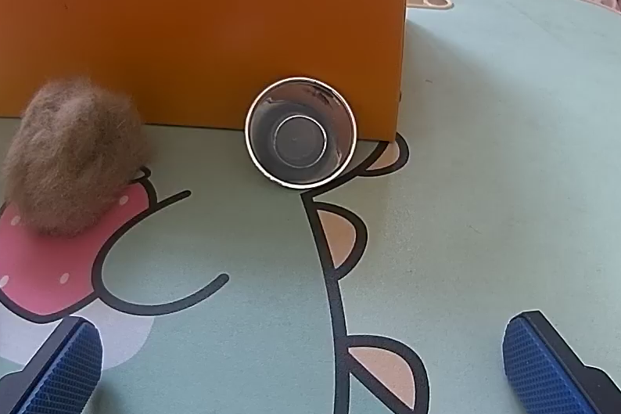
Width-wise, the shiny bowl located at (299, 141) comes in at 3.9 centimetres.
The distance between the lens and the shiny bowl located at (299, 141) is 17.0 centimetres.
